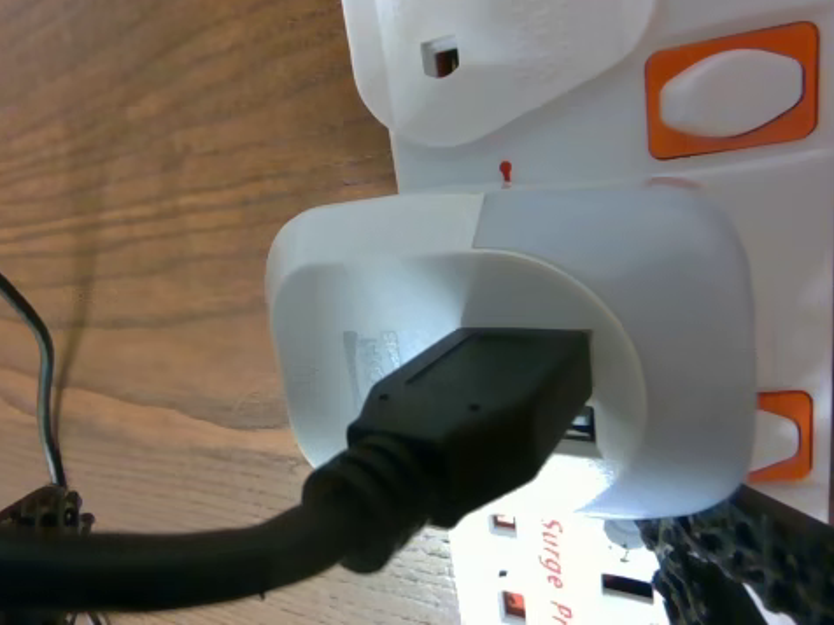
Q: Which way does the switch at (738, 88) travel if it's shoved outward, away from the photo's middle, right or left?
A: Right
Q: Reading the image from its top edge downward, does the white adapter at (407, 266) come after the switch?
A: Yes
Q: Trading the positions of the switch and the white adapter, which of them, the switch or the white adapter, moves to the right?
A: The white adapter
